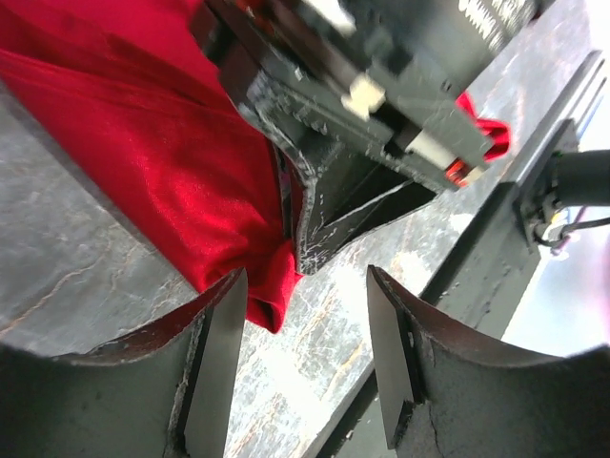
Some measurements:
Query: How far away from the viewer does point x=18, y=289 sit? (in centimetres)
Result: 12.7 centimetres
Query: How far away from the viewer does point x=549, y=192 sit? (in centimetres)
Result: 41.5 centimetres
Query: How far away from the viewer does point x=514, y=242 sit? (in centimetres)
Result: 38.8 centimetres
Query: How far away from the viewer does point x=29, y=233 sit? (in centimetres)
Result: 12.8 centimetres
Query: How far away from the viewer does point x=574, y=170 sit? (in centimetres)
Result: 40.0 centimetres
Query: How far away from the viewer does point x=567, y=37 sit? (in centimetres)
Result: 47.4 centimetres
